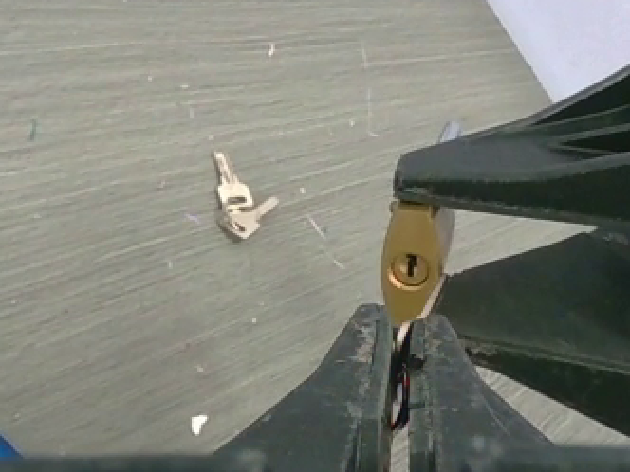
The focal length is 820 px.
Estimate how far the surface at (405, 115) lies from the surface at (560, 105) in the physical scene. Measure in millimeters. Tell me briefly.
I get 424 millimetres.

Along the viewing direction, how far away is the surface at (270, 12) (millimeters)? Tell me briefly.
Around 574 millimetres.

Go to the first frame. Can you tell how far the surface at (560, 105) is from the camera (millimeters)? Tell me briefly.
191 millimetres or so.

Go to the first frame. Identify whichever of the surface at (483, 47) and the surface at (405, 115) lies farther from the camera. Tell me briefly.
Farther: the surface at (483, 47)

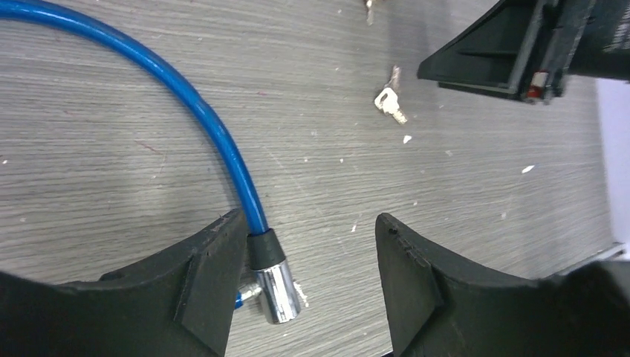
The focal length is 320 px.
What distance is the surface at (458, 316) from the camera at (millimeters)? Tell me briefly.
Maybe 63 millimetres.

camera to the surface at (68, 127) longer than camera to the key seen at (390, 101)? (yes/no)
No

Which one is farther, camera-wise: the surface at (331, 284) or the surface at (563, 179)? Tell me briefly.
The surface at (563, 179) is further.

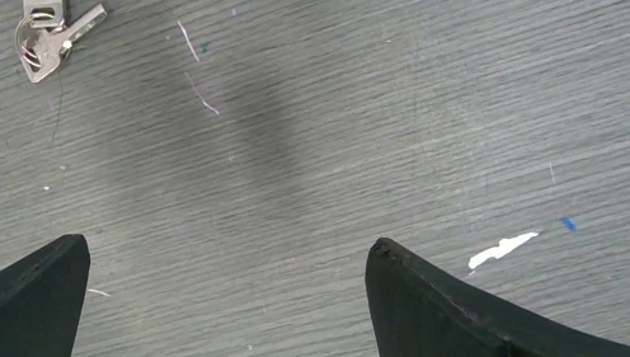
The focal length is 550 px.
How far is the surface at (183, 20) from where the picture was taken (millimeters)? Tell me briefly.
204 millimetres or so.

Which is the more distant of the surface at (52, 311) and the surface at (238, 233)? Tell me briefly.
That would be the surface at (238, 233).

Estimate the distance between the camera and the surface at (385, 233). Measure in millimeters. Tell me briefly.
230 millimetres from the camera.

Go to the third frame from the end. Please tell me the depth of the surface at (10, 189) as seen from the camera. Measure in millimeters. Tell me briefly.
About 387 millimetres from the camera.

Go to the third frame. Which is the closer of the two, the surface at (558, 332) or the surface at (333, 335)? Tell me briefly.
The surface at (558, 332) is closer to the camera.

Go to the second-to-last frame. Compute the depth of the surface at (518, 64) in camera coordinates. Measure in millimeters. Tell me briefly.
I'd say 211 millimetres.

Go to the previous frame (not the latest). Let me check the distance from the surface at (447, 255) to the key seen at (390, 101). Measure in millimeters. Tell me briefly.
About 235 millimetres apart.

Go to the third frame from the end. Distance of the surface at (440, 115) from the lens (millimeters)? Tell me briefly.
It's 639 millimetres away.

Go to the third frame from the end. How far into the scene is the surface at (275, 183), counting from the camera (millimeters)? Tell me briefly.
About 491 millimetres from the camera.

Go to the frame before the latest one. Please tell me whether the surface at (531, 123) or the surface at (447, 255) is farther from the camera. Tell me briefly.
That's the surface at (531, 123).

